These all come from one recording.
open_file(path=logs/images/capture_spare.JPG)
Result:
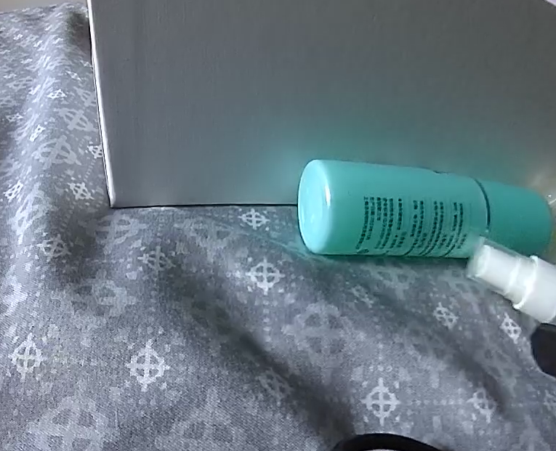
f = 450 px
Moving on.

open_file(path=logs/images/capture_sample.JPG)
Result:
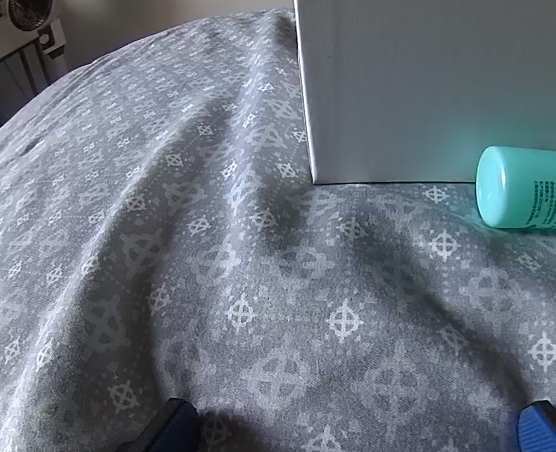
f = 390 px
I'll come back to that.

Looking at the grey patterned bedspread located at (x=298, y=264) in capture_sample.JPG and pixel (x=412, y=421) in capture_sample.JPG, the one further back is the grey patterned bedspread located at (x=298, y=264) in capture_sample.JPG.
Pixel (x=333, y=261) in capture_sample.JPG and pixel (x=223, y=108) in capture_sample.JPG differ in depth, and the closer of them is pixel (x=333, y=261) in capture_sample.JPG.
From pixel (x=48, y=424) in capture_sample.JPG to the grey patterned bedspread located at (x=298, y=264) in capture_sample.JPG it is 11.5 centimetres.
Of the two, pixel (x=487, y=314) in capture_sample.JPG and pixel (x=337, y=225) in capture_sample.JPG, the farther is pixel (x=337, y=225) in capture_sample.JPG.
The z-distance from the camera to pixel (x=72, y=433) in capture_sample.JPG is 10.8 centimetres.
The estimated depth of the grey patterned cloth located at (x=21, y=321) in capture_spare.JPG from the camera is 12.2 centimetres.
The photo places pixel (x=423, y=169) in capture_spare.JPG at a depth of 17.9 centimetres.
